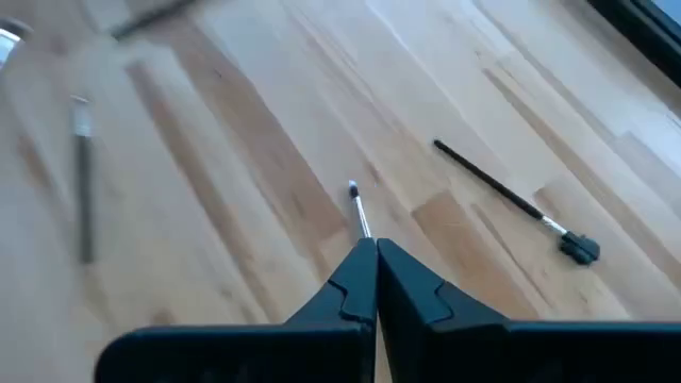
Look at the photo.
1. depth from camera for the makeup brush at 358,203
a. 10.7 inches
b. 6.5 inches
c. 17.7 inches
a. 10.7 inches
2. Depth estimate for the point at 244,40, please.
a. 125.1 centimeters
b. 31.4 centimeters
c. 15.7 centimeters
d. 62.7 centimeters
b. 31.4 centimeters
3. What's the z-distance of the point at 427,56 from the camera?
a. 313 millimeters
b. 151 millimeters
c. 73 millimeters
a. 313 millimeters
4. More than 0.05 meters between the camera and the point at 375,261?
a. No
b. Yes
b. Yes
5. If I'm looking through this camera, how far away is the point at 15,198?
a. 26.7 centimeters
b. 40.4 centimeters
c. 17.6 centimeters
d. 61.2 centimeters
a. 26.7 centimeters
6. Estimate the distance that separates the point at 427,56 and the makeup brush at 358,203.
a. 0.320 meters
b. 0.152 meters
b. 0.152 meters
